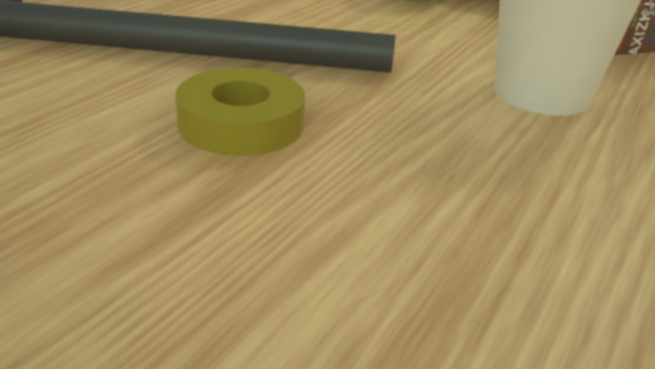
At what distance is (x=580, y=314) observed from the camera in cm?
25.3

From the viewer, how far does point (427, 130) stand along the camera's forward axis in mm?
372

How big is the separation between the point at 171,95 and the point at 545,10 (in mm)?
218

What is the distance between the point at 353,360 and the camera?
0.225 meters

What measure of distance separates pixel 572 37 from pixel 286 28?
6.82 inches

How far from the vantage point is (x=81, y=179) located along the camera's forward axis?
306 mm

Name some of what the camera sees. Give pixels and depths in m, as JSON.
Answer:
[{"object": "hammer", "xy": [133, 32], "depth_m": 0.427}, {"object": "cup", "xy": [565, 15], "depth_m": 0.359}]

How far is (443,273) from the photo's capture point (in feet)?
0.877

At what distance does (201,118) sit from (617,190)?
0.211 m

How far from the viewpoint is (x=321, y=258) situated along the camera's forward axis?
270mm

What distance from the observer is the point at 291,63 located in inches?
17.19

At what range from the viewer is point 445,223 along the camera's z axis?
29.7 centimetres

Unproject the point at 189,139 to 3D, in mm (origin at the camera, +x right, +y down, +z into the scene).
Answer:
(-73, -23, 340)

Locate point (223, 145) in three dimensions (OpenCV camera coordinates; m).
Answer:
(-0.053, -0.020, 0.331)
